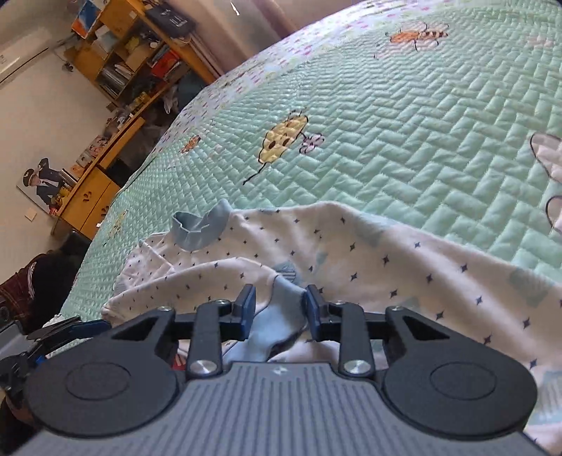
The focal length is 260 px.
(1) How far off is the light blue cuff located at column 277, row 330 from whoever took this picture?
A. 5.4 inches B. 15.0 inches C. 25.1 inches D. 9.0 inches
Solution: A
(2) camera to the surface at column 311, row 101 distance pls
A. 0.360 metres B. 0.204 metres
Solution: A
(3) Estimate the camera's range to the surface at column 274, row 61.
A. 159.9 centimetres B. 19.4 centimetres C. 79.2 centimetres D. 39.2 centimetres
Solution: C
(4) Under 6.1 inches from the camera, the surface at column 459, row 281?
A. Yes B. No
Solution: A
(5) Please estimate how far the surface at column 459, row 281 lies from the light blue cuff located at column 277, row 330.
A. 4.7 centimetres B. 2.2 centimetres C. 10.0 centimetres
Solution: C
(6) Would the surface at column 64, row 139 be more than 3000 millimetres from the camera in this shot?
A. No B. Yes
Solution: A
